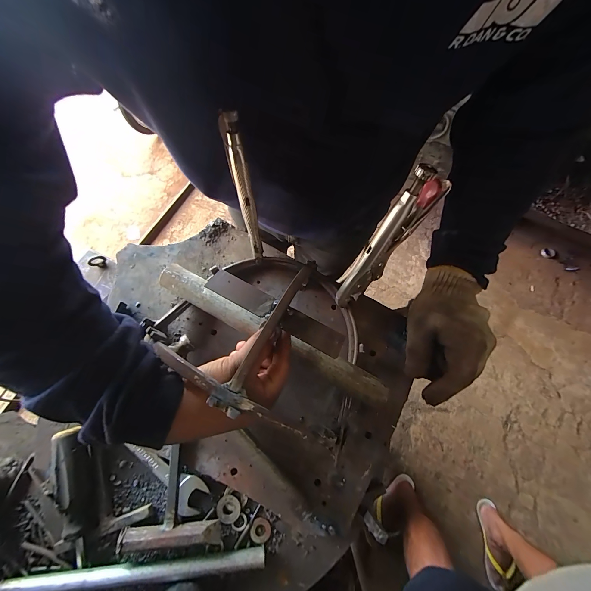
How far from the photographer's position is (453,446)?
3.544ft

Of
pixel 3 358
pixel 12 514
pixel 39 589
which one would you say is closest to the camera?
pixel 3 358

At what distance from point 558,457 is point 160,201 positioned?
2.113 meters

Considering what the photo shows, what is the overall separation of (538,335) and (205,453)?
1617 mm

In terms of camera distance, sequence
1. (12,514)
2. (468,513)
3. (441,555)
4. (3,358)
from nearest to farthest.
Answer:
(3,358) < (12,514) < (441,555) < (468,513)

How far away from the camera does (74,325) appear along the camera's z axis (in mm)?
190

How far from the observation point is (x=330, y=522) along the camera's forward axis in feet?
0.958

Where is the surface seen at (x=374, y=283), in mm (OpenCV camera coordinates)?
(380, -57, 1286)

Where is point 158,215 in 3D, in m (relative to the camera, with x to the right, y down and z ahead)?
(-0.673, -0.394, 1.305)

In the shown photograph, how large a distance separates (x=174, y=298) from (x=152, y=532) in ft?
0.824

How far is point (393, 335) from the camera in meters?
0.355

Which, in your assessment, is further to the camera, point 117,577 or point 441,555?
point 441,555

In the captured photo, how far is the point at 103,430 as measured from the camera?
18.3 cm

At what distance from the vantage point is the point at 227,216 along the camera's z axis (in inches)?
52.14

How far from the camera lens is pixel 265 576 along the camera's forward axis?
29.4 centimetres

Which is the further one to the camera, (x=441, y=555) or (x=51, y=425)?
(x=441, y=555)

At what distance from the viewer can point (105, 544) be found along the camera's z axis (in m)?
0.288

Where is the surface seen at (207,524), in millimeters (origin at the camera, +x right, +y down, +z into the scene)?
(-93, 243, 281)

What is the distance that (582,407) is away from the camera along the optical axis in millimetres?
1147

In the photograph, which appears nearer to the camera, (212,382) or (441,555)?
(212,382)

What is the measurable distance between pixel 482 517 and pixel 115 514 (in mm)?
1267

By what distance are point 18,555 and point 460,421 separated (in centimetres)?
133.4

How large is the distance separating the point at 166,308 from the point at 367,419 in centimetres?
28.9
